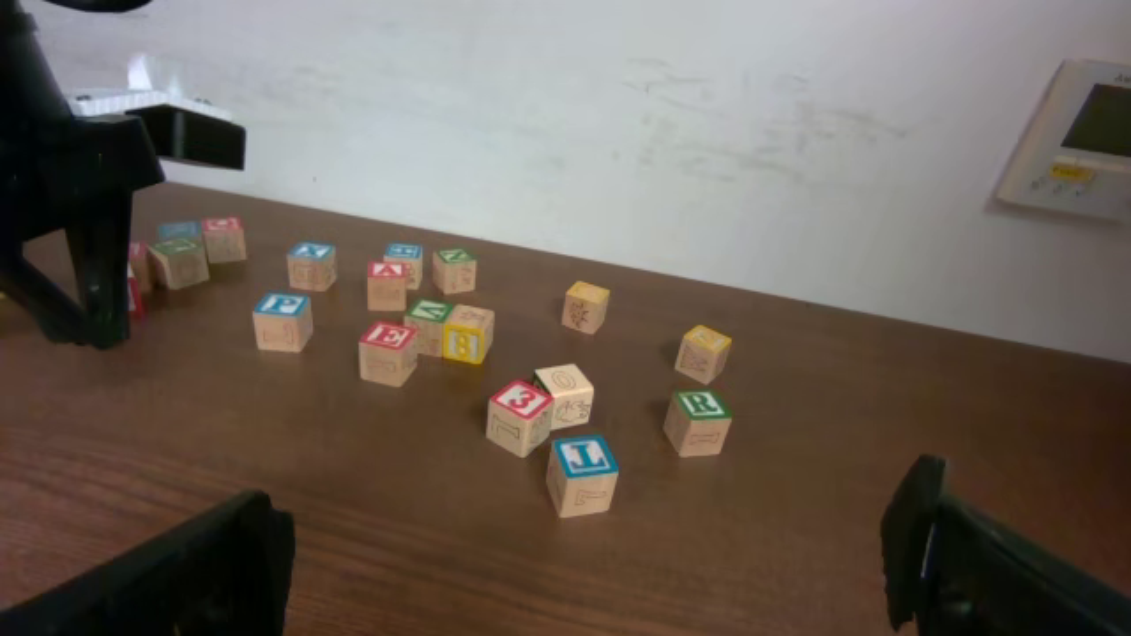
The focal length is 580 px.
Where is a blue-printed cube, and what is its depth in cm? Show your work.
Position in the image: (280, 317)
Edges: (282, 294), (282, 350)
Size in the image = 350 − 294 = 56 px
True size ≈ 4.1 cm
Depth = focal length × true size ÷ size in the image = 580 × 4.1 ÷ 56 = 42.5 cm
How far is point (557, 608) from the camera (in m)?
0.269
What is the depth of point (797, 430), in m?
0.418
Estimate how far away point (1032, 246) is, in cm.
55.9
